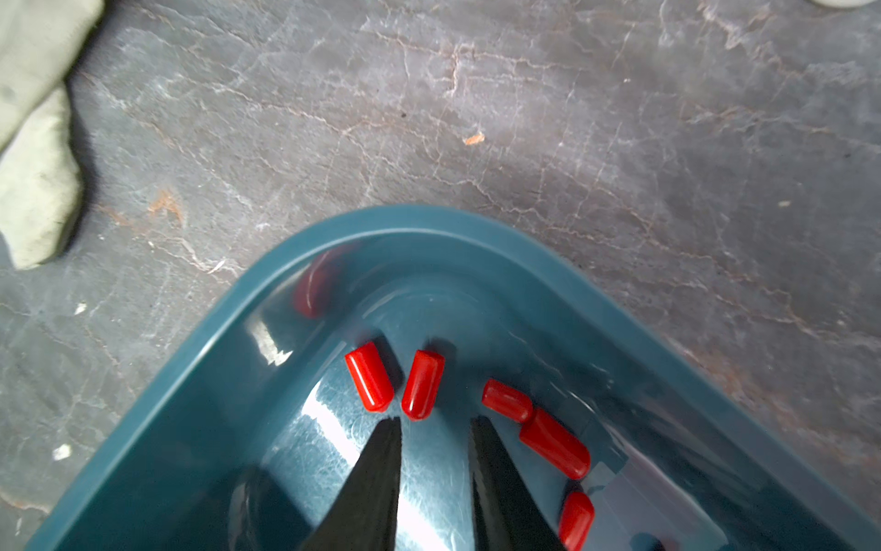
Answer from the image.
Operator: Farther one, the shallow teal plastic tub @ (x=172, y=467) or the tiny red plastic sleeve @ (x=546, y=435)?
Robot: The tiny red plastic sleeve
Operator: how wide the tiny red plastic sleeve @ (x=546, y=435) is in centimeters?
Robot: 1.2 cm
